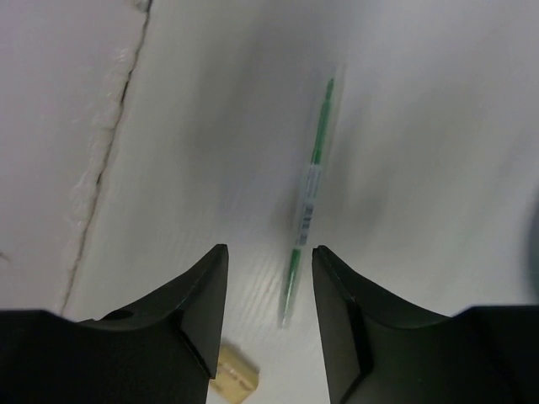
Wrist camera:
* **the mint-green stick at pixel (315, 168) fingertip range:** 5.9 cm
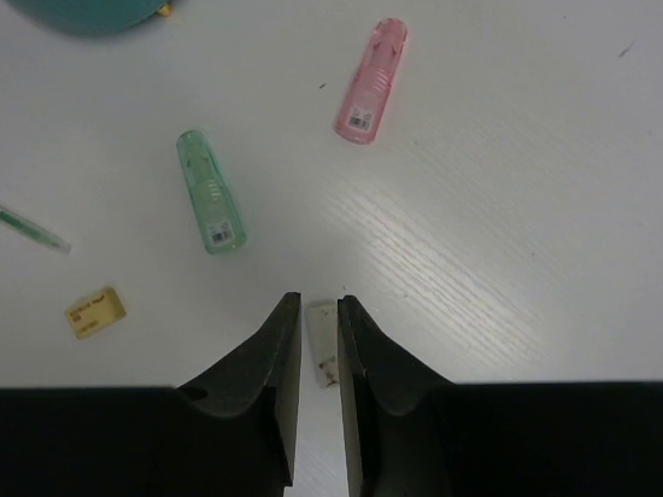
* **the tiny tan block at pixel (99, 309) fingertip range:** 22.4 cm
